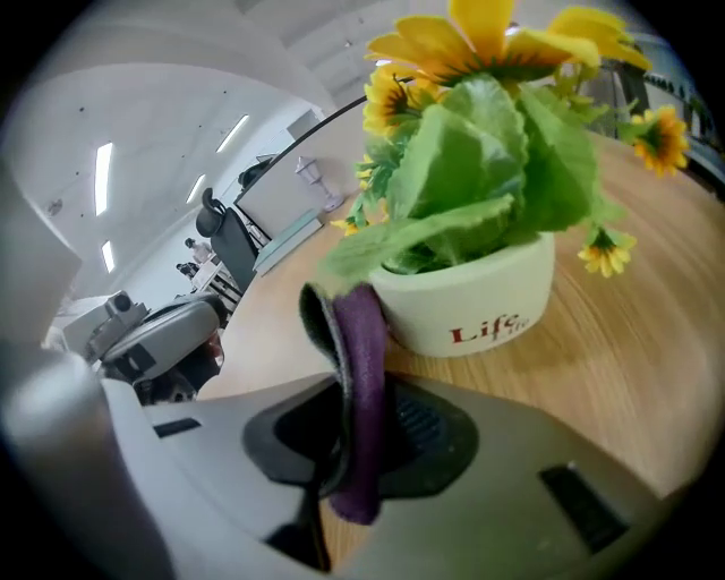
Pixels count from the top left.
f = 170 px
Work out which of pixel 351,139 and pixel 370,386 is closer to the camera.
Pixel 370,386.
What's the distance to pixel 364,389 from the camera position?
About 80 millimeters.
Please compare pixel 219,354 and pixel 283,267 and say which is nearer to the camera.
Pixel 219,354.
